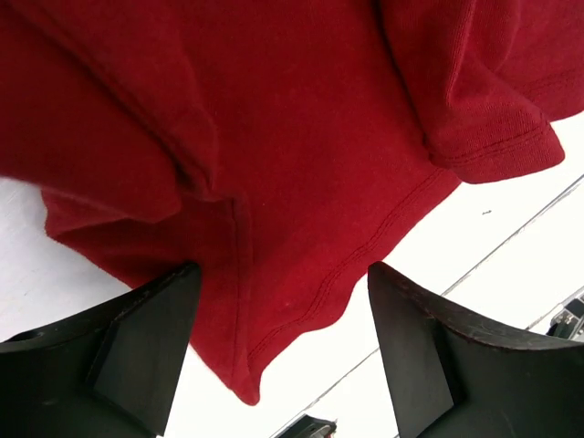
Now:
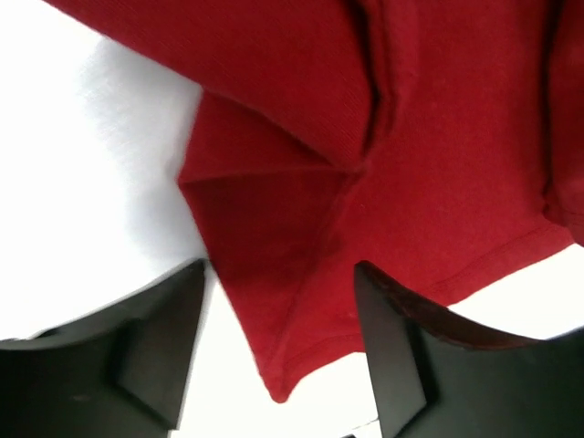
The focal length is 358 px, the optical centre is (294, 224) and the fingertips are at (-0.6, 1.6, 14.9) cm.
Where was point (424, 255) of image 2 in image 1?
[336, 228]
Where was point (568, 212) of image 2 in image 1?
[447, 157]
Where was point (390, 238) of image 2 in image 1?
[295, 224]
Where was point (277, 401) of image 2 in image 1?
[251, 404]
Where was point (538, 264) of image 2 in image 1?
[439, 206]
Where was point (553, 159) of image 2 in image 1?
[421, 113]
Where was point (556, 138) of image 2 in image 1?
[416, 95]
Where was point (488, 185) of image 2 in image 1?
[373, 150]
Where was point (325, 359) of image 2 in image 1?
[277, 349]
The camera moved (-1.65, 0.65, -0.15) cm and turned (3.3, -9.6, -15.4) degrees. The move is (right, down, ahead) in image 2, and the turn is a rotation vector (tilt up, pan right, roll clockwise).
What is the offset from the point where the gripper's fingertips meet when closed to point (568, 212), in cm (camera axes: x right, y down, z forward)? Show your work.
In image 1: (447, 157)
Lens distortion: small, but the point shifts too little to triangulate reliably
Estimated depth ~ 15.2 cm
Right of the camera ~ 11.8 cm
Down from the camera ~ -0.5 cm
From the fingertips = (right, down, depth) - fingertips = (11.8, -0.5, 15.2) - (-0.6, 1.6, 14.9) = (12.4, -2.1, 0.3) cm
Would the fingertips close on that exact spot? no
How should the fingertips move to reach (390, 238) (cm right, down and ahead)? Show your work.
In image 1: (295, 224)
Lens distortion: small
With the camera's turn undone = (295, 224) rotated by (-3.3, 9.6, 15.4) degrees = (352, 253)
Parallax in x = 352 - 390 = -38 px
Pixels from centre = 352 - 294 = 58 px
Depth = (focal length * move right - pixels from centre * move ahead) / parallax = (358 * (-1.65) - 58 * (-0.15)) / (-38) = (-590.7 - (-8.7)) / (-38) = -582 / (-38) = 15.3 cm
Right of the camera = (x - centre x) * depth / focal length = (390 - 294) * 15.3 / 358 = 4.1 cm
Down from the camera = (y - centre y) * depth / focal length = (238 - 224) * 15.3 / 358 = 0.6 cm
From the fingertips = (right, down, depth) - fingertips = (4.1, 0.6, 15.3) - (-0.6, 1.6, 14.9) = (4.7, -1.0, 0.4) cm
Would the fingertips close on that exact spot? maybe
